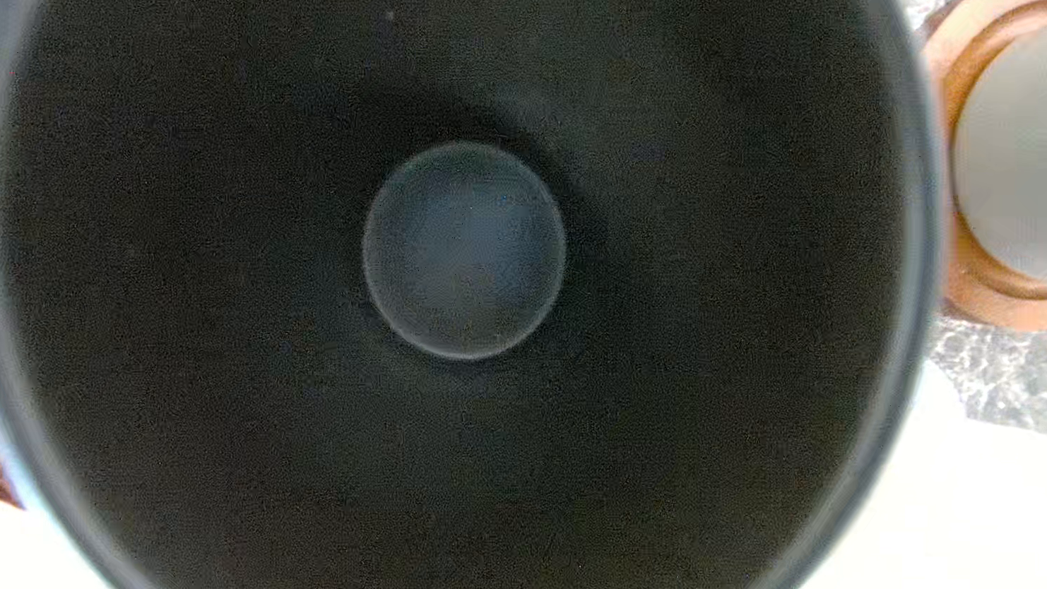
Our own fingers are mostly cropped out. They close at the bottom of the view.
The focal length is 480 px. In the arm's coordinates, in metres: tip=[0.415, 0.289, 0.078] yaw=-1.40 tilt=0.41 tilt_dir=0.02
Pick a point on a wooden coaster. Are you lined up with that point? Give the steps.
Wooden coaster: pixel (1020, 3)
Where the gripper would land: (478, 451)
Offset right in the image ~ 0.170 m
Offset up in the image ~ 0.133 m
Image right, in the arm's axes = (cos(yaw), sin(yaw)) = (cos(-1.40), sin(-1.40)) = (0.170, -0.985)
Image up, in the arm's axes = (-sin(yaw), cos(yaw)) = (0.985, 0.170)
Move = offset right * image right + offset up * image up = 0.170 * (0.170, -0.985) + 0.133 * (0.985, 0.170) = (0.160, -0.145) m
New position = tip + move = (0.415, 0.289) + (0.160, -0.145) = (0.575, 0.144) m
Length of the move = sqrt(0.160**2 + (-0.145)**2) = 0.216 m
Lined up (within 0.02 m)? 0.216 >= 0.02, so no
